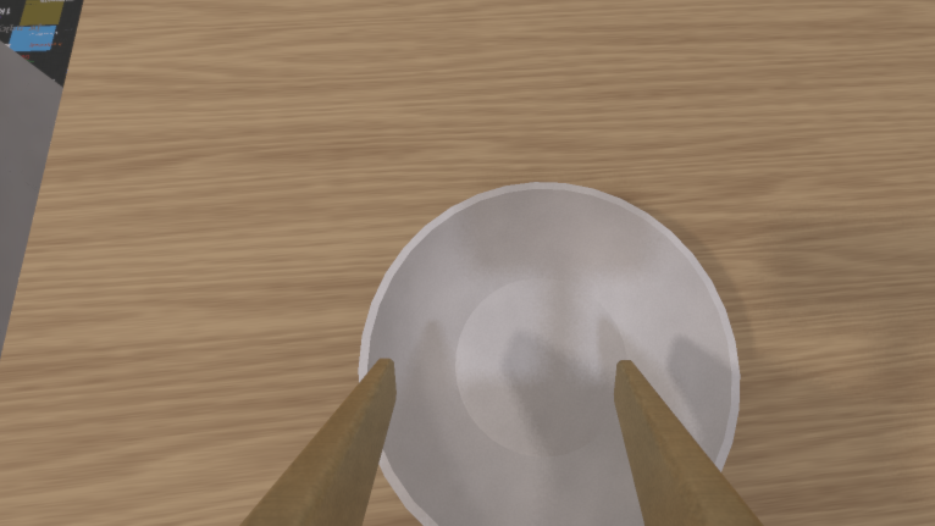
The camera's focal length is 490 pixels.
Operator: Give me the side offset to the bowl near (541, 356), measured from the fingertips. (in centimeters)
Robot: right: 1.4 centimeters
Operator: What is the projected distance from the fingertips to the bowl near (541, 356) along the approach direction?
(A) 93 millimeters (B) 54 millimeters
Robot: B
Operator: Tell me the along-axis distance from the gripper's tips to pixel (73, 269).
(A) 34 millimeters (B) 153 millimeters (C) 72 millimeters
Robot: C
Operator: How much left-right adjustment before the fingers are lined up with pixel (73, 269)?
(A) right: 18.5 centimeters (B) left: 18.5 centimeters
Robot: B
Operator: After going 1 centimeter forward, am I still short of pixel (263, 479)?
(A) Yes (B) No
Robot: A
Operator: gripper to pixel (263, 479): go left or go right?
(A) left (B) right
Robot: A
